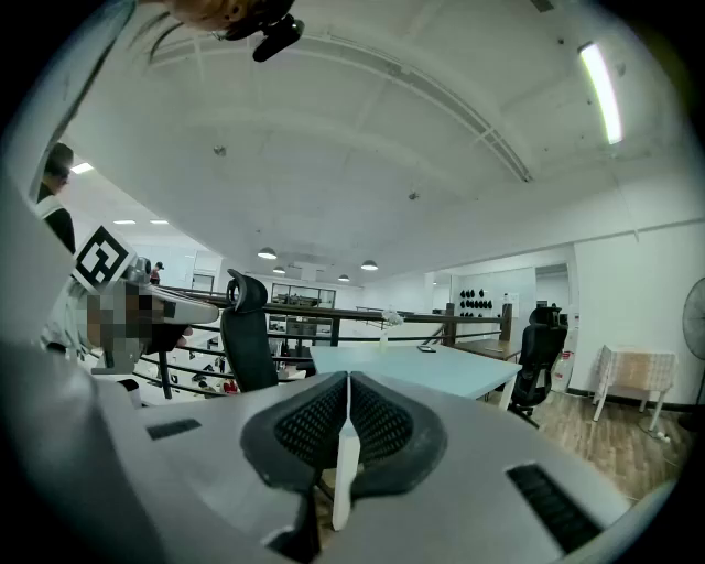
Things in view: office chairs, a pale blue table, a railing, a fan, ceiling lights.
Q: how far away is the table at pixel x=430, y=366 from the camera in this shot
A rough figure will do. Spell it out.
A: three feet
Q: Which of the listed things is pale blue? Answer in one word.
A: Table
Q: which is deeper the point at x=392, y=225 or the point at x=307, y=155
A: the point at x=392, y=225
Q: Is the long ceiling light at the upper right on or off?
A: The long ceiling light is on.
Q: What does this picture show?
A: A wide-angle view past a gripper's dark, ribbed fingers shows a white-walled indoor space with a table, black office chairs, a railing and a wooden floor.
Q: From where this photo was taken, how far away is the point at x=354, y=281? A rough figure will do. Spell it out.
A: twenty-five feet
